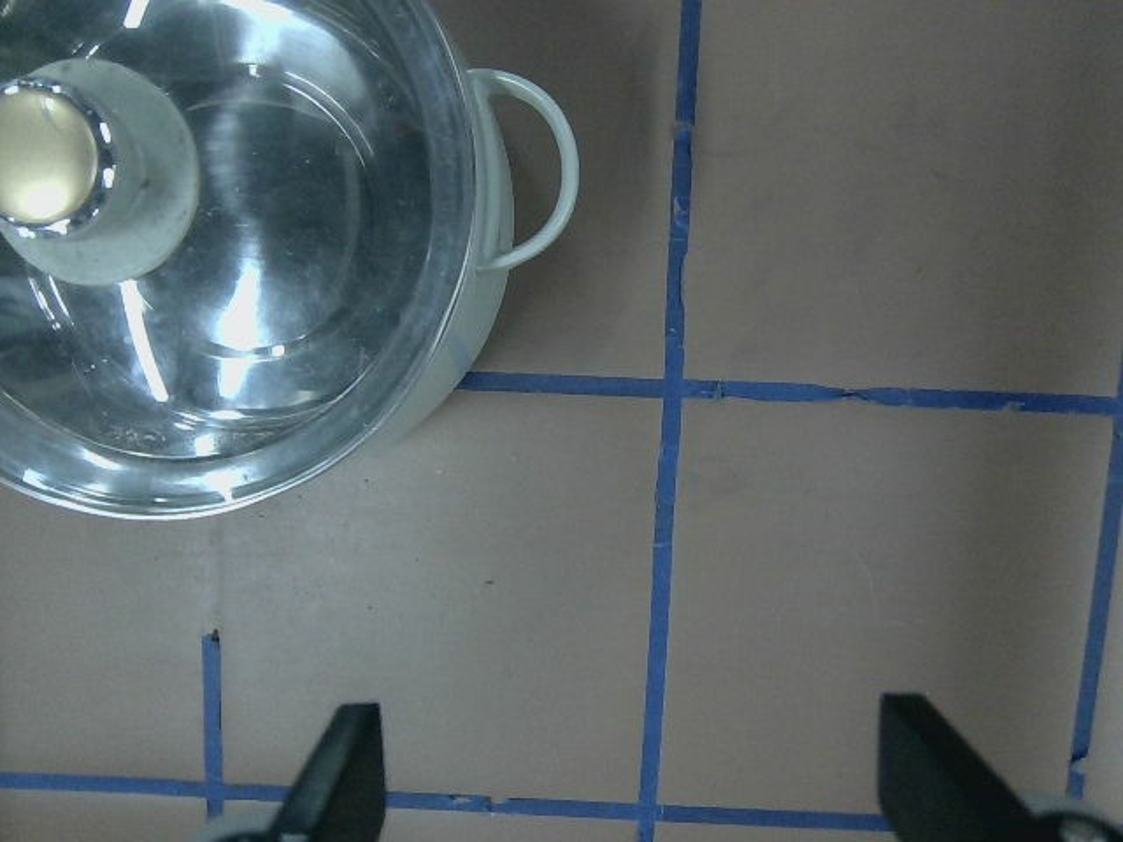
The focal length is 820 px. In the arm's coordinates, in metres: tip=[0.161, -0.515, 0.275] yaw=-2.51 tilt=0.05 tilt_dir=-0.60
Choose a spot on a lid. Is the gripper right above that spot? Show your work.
Lid: at (239, 176)
Where the gripper would land: (598, 497)
Error right in the image ≈ -0.165 m
Error up in the image ≈ 0.162 m
Image right, in the arm's axes = (cos(yaw), sin(yaw)) = (cos(-2.51), sin(-2.51)) = (-0.807, -0.590)
Image up, in the arm's axes = (-sin(yaw), cos(yaw)) = (0.590, -0.807)
Move = error right × image right + error up × image up = -0.165 × (-0.807, -0.590) + 0.162 × (0.590, -0.807) = (0.229, -0.033) m
New position = tip + move = (0.161, -0.515) + (0.229, -0.033) = (0.390, -0.548) m
Length of the move = √(0.229² + (-0.033)²) = 0.231 m
Lined up (within 0.02 m)? 0.231 ≥ 0.02, so no
